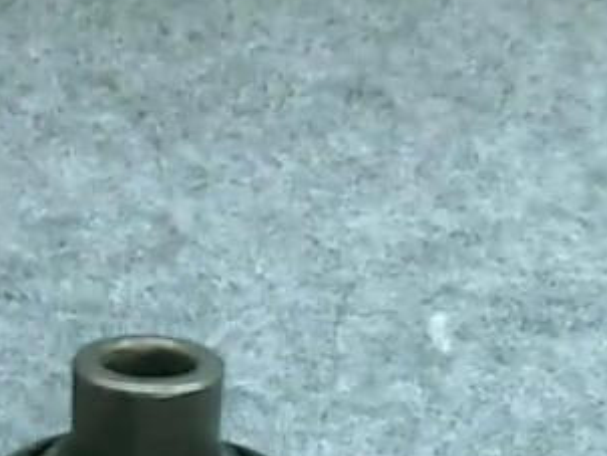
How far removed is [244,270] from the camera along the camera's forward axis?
21.0cm

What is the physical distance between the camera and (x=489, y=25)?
243 mm

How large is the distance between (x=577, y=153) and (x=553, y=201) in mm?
15

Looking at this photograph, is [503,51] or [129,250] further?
[503,51]

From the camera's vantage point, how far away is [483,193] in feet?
0.730

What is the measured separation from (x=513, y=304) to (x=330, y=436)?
0.171 ft

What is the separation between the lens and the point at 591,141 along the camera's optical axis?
231 millimetres

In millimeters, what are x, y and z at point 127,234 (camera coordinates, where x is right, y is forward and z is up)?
(-41, 211, -1)

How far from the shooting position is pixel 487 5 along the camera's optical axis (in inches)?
9.68

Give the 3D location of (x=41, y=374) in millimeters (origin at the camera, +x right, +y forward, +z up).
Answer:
(-58, 195, -33)

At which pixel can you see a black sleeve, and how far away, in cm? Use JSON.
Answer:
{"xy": [143, 412], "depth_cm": 10.4}

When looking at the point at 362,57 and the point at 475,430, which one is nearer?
the point at 475,430

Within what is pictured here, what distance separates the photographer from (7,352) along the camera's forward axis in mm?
197

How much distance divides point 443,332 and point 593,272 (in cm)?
3.8

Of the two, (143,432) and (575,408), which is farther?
(575,408)

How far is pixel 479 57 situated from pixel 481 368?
82 millimetres

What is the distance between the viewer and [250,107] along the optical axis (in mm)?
228

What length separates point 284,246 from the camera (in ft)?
0.698
